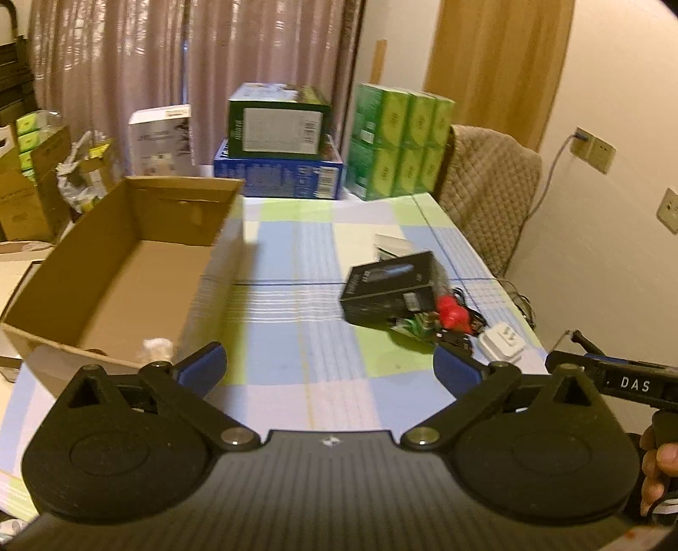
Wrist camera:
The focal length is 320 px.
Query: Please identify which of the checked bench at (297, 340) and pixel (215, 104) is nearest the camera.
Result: checked bench at (297, 340)
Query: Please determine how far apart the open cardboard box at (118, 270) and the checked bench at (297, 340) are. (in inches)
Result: 12.5
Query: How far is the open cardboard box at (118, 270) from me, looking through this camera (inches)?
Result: 17.0
